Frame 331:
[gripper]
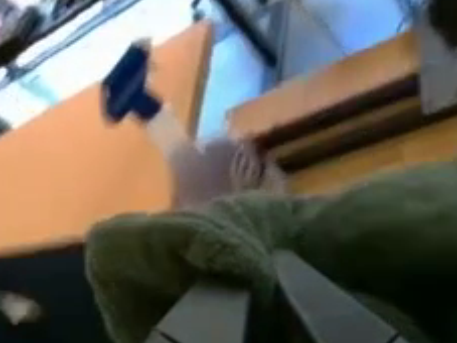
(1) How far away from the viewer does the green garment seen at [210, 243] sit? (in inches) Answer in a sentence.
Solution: The depth is 3.9 inches.
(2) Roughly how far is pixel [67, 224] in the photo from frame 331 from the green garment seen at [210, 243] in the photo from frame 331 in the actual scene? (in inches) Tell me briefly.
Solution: About 41.9 inches.
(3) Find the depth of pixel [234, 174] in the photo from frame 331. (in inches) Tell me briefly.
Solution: Looks like 28.6 inches.
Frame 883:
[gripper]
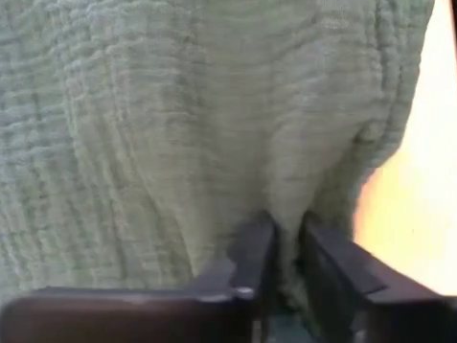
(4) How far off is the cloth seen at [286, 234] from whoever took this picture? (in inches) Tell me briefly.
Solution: Maybe 4.0 inches.
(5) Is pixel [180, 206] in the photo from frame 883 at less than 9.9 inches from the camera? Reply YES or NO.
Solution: YES
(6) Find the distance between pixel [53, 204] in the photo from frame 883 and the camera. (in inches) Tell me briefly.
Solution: Somewhere near 4.7 inches.
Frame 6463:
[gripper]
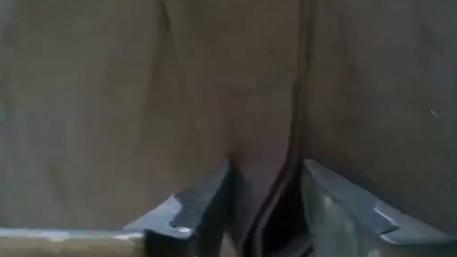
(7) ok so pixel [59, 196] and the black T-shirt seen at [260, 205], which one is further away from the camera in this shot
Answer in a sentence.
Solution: The more distant is pixel [59, 196].
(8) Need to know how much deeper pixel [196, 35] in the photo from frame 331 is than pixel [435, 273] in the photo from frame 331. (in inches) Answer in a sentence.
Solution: I'd say 42.7 inches.
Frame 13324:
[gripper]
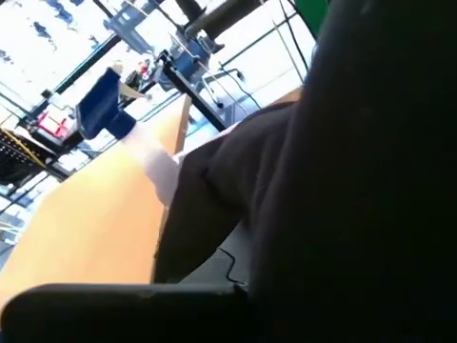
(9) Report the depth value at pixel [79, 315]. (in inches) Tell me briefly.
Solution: About 1.5 inches.
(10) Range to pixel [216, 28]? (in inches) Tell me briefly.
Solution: 31.5 inches.
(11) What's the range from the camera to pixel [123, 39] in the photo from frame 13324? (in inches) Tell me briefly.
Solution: 109.7 inches from the camera.
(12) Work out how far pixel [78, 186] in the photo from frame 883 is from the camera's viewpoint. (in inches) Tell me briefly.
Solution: Roughly 4.7 inches.
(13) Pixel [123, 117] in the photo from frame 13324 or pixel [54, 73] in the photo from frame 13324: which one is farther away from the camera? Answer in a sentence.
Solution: The farther one is pixel [54, 73] in the photo from frame 13324.
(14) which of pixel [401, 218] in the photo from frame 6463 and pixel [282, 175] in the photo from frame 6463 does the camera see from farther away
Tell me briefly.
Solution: Probably pixel [282, 175] in the photo from frame 6463.
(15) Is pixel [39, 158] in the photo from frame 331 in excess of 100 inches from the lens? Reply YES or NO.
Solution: NO
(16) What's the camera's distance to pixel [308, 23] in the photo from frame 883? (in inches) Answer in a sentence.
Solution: It's roughly 3.9 inches from the lens.
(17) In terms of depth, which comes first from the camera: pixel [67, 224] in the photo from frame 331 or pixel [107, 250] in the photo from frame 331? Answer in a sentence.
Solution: Pixel [107, 250] in the photo from frame 331 is closer.
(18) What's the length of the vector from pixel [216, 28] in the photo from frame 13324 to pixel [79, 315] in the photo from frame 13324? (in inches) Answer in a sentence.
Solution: The distance is about 33.7 inches.
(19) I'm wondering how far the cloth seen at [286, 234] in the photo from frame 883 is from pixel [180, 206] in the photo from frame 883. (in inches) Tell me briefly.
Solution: About 1.5 inches.
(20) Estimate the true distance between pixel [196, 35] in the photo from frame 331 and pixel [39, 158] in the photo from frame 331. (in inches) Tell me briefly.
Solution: approx 17.6 inches
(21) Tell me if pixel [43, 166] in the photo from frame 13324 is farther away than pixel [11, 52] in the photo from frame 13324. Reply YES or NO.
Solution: NO
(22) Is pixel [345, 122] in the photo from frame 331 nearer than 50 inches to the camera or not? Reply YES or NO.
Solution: YES
